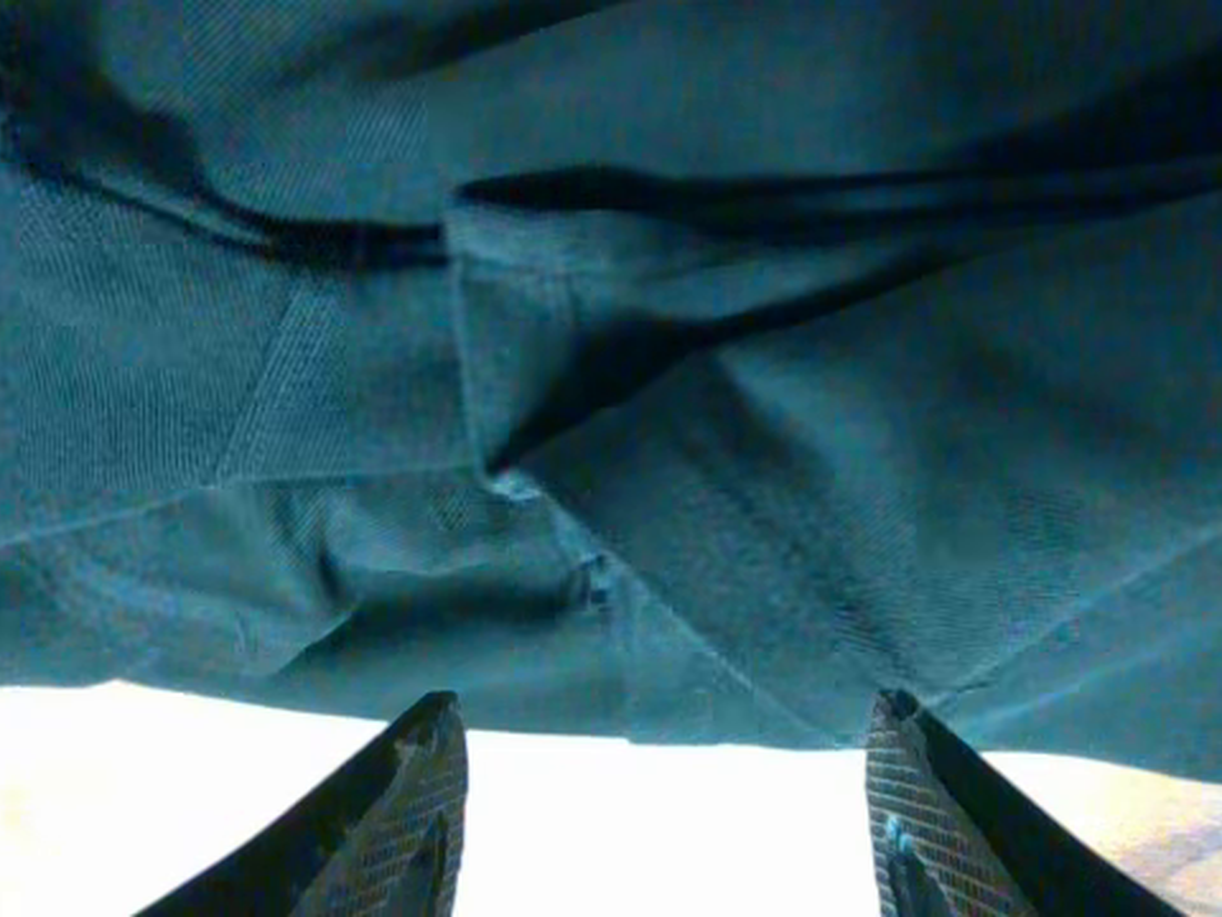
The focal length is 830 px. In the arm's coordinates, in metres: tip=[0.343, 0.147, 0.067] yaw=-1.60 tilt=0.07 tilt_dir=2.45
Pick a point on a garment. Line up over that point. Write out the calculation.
Garment: at (268, 255)
Going straight down, the gripper lands at: (675, 569)
Offset right in the image ≈ -0.062 m
Offset up in the image ≈ 0.043 m
Image right, in the arm's axes = (cos(yaw), sin(yaw)) = (cos(-1.60), sin(-1.60)) = (-0.029, -1.000)
Image up, in the arm's axes = (-sin(yaw), cos(yaw)) = (1.000, -0.029)
Move = offset right × image right + offset up × image up = -0.062 × (-0.029, -1.000) + 0.043 × (1.000, -0.029) = (0.045, 0.061) m
Goal = tip + move = (0.343, 0.147) + (0.045, 0.061) = (0.388, 0.208) m
Distance to move = √(0.045² + 0.061²) = 0.076 m
Lined up before moving (within 0.02 m)? 0.076 ≥ 0.02, so no
